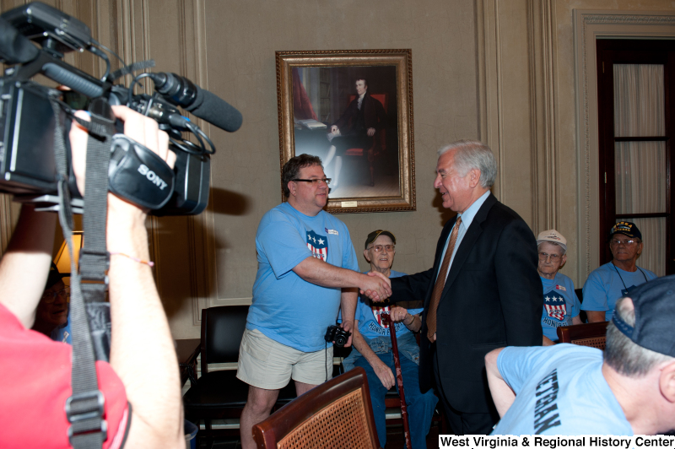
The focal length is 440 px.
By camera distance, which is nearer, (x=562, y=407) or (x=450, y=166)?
(x=562, y=407)

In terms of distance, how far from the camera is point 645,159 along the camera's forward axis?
3.81 meters

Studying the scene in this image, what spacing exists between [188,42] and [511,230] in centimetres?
281

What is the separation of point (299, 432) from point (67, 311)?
5.23 ft

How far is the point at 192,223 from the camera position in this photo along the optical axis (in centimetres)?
343

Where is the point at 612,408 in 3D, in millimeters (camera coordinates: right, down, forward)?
(548, 367, 866)

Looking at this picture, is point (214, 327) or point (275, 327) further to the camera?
point (214, 327)

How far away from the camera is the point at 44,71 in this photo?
669 millimetres

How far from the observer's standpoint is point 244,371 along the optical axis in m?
2.52

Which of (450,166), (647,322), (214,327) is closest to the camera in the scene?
(647,322)

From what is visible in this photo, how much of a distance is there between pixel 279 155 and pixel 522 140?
2.03 meters

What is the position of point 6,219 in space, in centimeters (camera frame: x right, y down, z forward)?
(-181, -3, 238)

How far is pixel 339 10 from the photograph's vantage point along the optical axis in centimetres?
350

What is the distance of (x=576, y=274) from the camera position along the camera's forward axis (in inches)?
146

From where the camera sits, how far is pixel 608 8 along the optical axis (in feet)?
12.1

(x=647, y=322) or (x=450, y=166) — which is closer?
(x=647, y=322)

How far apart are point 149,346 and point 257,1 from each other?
3436 millimetres

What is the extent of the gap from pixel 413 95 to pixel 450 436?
9.87 ft

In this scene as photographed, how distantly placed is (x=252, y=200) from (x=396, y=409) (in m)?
1.97

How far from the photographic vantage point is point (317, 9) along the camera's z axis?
137 inches

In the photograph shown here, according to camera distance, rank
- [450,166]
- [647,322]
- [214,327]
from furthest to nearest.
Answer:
[214,327], [450,166], [647,322]

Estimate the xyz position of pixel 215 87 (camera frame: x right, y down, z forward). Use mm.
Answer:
(-969, -1090, 3461)

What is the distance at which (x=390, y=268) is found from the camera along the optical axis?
3.46m
